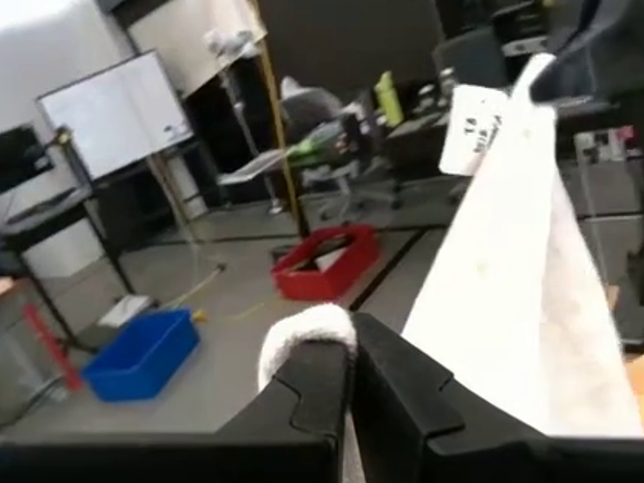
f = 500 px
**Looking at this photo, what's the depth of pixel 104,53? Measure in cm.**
374.3

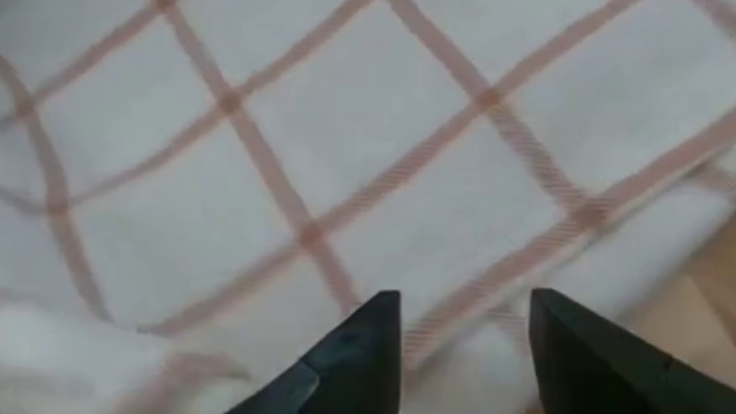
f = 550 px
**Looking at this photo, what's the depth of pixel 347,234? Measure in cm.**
16.7

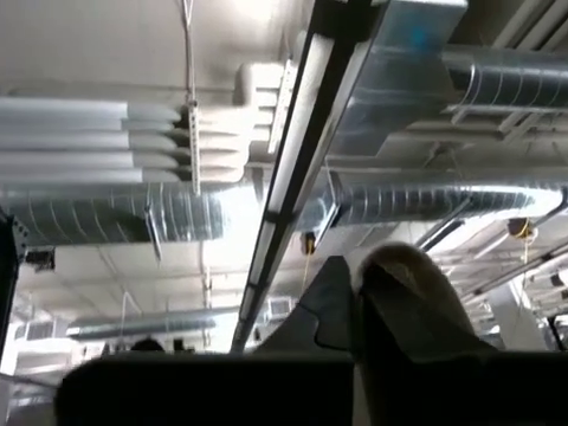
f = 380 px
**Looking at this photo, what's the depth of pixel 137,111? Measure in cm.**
185.6

